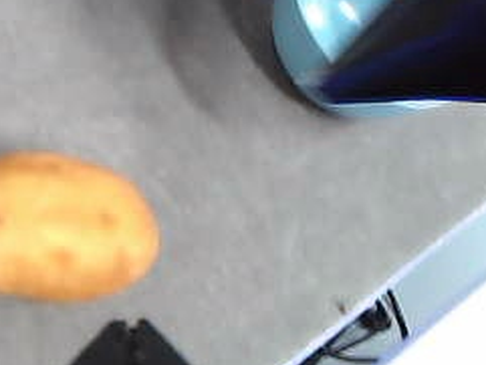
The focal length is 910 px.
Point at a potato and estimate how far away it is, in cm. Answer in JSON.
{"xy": [35, 224], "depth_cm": 38.1}
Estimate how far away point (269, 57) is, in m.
0.53
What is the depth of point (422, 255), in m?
0.51
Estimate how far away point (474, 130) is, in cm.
57.6
